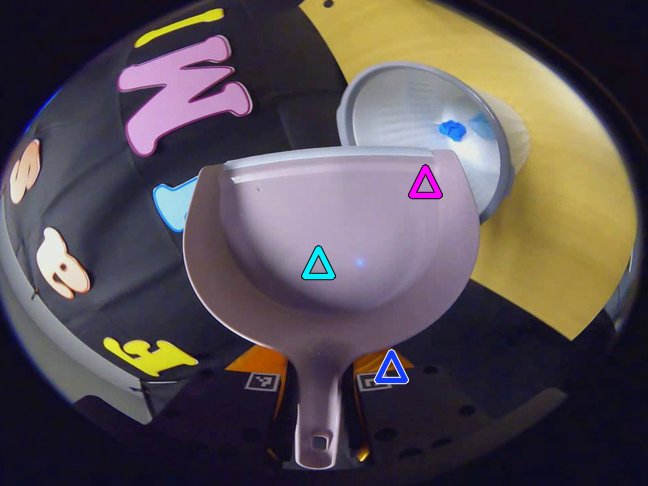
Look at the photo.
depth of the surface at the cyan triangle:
13.5 centimetres
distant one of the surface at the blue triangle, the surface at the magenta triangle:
the surface at the magenta triangle
